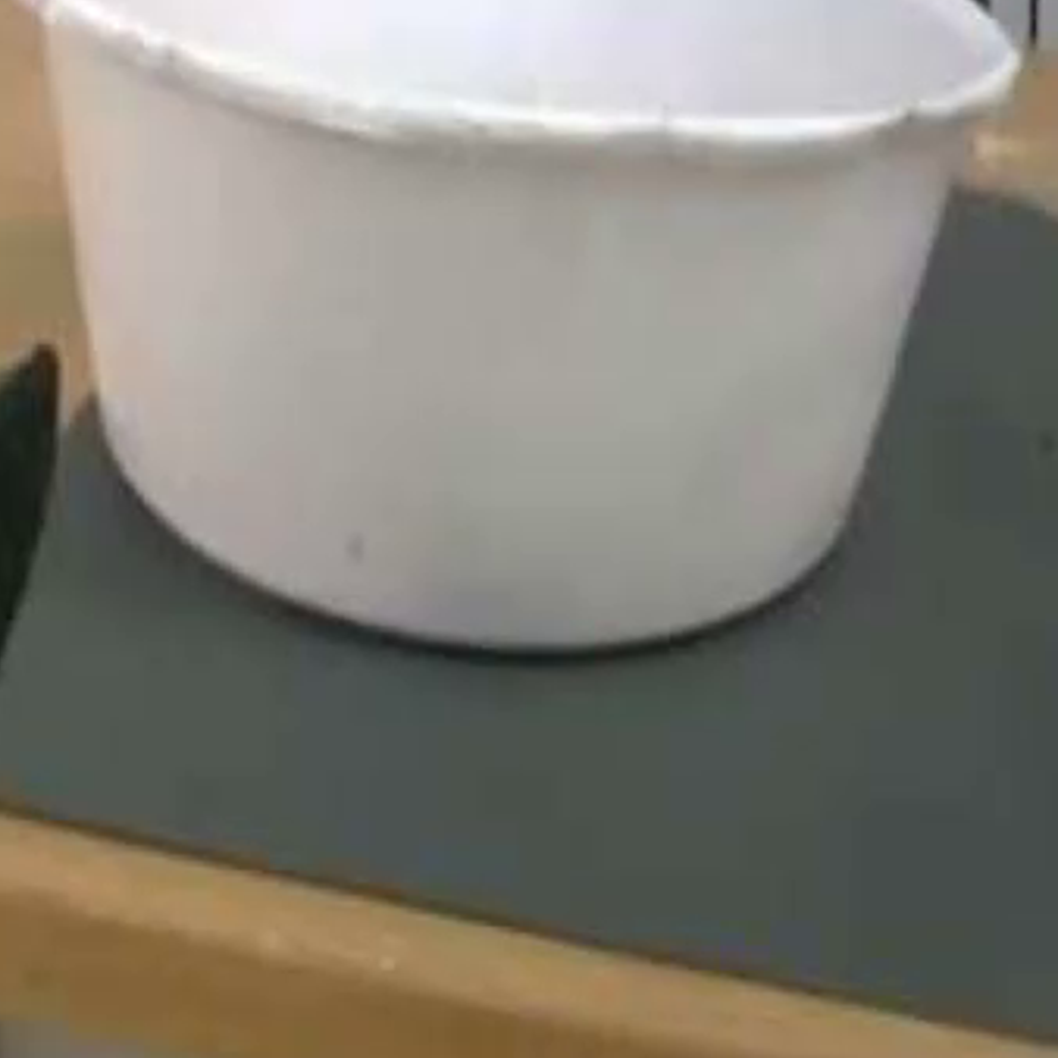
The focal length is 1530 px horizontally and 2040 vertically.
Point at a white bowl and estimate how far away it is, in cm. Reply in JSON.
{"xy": [505, 183], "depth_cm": 26.2}
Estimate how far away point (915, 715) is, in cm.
31.5
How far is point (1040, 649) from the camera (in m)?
0.338
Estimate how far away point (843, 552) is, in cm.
36.2
